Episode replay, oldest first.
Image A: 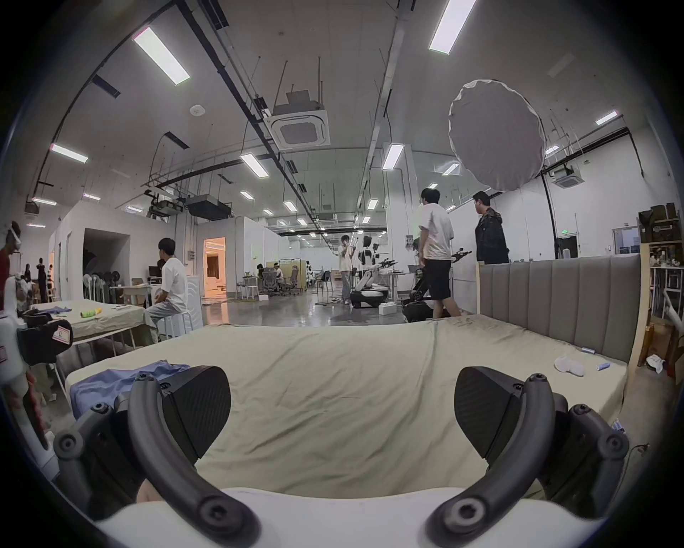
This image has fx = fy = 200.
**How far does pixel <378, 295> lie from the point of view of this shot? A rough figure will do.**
4.3 meters

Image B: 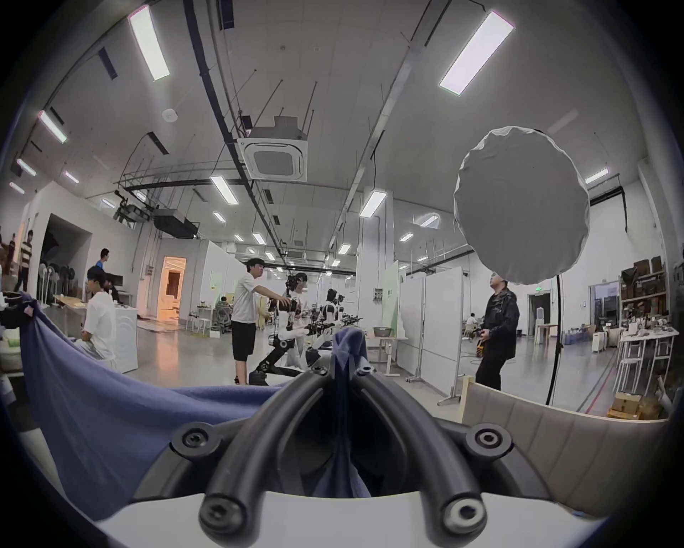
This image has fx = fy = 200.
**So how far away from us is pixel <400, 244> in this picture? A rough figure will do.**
8.8 meters

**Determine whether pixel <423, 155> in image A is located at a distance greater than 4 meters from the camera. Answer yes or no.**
yes

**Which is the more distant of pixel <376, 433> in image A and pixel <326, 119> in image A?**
pixel <326, 119> in image A

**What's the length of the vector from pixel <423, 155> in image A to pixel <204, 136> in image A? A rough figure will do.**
7.9 meters

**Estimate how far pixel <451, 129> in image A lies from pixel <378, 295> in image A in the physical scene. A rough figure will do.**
3.5 meters

